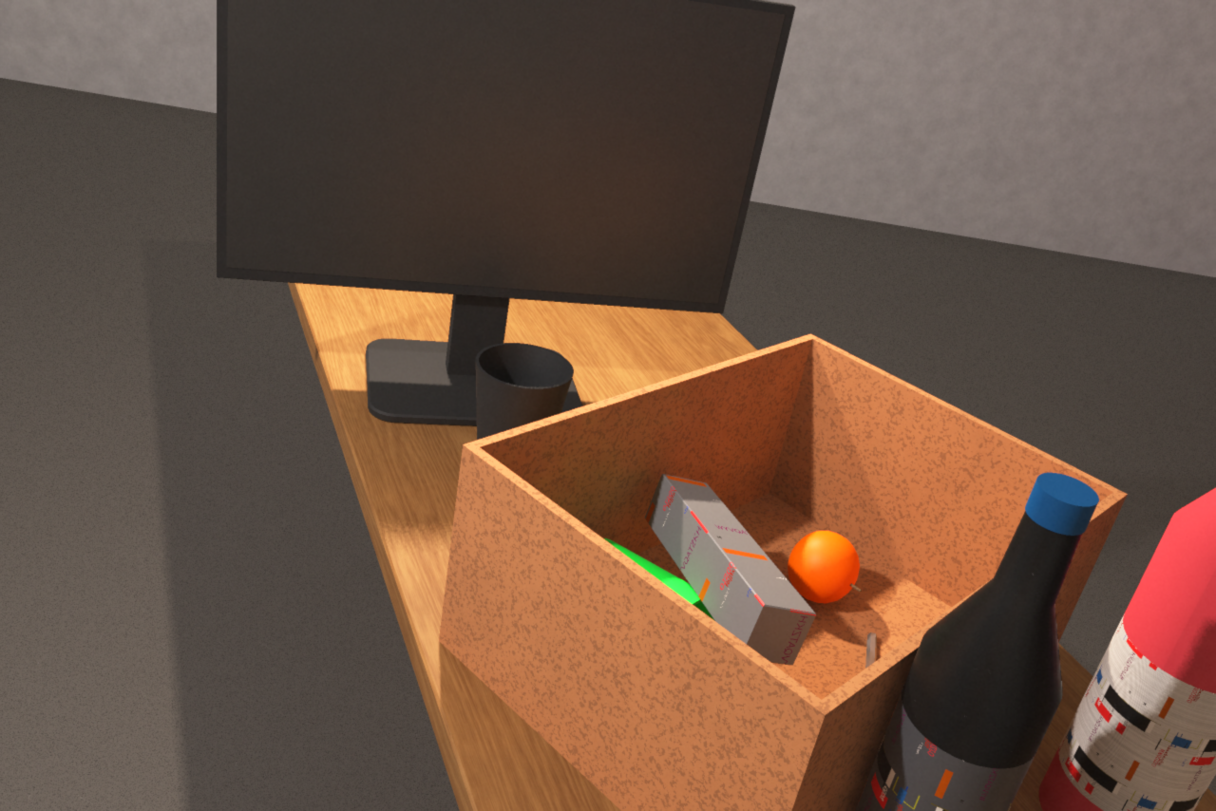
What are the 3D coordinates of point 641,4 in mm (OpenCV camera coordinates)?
(31, -365, 1005)

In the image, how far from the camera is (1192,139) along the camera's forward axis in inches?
166.39

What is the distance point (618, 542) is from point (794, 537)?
187 mm

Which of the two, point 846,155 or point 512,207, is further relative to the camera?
point 846,155

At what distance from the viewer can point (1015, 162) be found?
14.006 ft

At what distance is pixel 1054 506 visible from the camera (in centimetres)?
53.4

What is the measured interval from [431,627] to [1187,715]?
509 mm

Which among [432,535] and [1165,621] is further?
[432,535]

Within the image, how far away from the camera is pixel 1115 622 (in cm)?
220.7

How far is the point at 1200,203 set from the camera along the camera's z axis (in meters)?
4.347

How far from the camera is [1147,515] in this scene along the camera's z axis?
8.602 feet

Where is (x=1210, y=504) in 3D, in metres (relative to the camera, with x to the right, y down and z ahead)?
(0.357, 0.059, 0.655)

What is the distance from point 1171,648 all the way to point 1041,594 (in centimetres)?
17.3

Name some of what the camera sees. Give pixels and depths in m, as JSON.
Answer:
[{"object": "bottle", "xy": [986, 673], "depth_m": 0.565}, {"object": "box", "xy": [729, 569], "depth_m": 0.759}]

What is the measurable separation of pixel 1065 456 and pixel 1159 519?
0.288m

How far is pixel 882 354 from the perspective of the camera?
10.520 ft

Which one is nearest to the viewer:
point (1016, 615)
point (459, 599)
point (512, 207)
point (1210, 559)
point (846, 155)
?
point (1016, 615)

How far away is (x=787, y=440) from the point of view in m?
1.044
